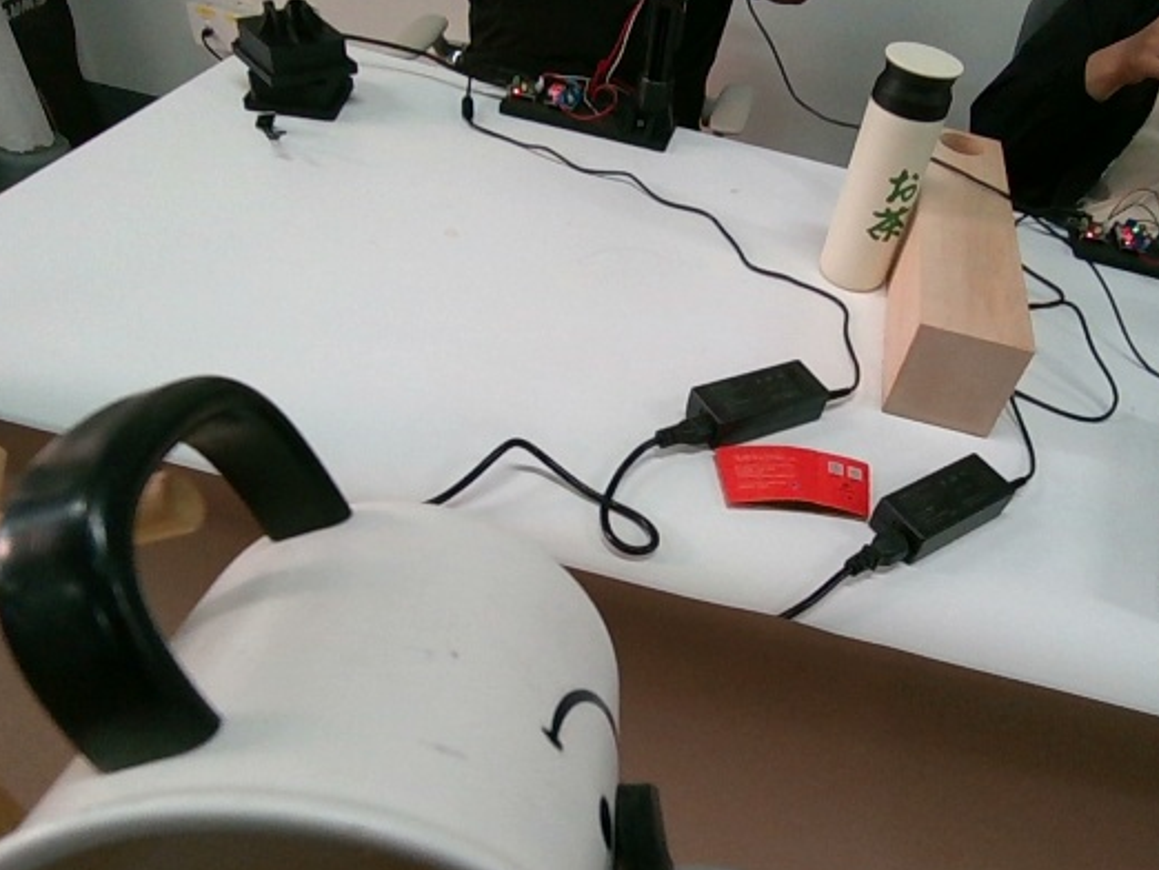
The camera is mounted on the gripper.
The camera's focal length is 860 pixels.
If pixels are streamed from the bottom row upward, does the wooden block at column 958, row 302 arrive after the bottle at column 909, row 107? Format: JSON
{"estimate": "no"}
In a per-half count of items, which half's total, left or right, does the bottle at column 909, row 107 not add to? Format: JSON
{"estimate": "left"}
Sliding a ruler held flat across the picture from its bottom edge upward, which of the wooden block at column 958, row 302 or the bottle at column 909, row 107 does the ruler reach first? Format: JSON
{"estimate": "the wooden block"}
